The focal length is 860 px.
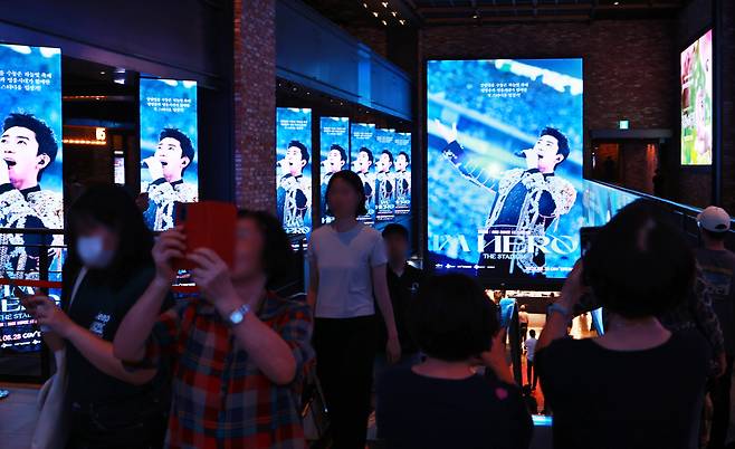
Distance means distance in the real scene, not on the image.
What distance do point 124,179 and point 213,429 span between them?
58.0ft

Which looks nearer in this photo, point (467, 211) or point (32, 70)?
point (32, 70)

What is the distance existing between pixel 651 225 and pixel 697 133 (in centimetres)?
1988

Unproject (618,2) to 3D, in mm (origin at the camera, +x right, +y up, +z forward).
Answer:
(6694, 5918, 22984)

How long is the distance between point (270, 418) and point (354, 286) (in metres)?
2.20

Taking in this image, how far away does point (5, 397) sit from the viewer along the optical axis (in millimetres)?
5496

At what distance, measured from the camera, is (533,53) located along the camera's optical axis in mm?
25797

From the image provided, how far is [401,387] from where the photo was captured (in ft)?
6.51

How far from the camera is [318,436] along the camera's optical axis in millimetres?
2916

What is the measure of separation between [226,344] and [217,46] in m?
9.22

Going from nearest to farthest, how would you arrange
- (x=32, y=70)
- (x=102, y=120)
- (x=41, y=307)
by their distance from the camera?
(x=41, y=307)
(x=32, y=70)
(x=102, y=120)

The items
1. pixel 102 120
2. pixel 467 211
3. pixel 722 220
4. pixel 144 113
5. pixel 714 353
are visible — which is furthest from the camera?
pixel 467 211

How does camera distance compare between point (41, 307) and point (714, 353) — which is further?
point (714, 353)

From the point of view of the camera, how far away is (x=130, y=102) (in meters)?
16.3

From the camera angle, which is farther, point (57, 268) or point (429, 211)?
point (429, 211)

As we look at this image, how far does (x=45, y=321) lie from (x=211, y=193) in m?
8.68

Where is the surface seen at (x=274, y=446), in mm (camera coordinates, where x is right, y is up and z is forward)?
(-227, -540, 2096)

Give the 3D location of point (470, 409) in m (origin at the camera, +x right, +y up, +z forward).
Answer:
(0.23, -0.42, 1.94)

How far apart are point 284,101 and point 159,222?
813cm

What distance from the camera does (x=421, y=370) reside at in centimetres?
201

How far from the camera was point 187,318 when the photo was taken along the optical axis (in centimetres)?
216

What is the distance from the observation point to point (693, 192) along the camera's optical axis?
70.6 ft

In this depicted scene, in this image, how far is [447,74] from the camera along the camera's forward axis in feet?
79.7
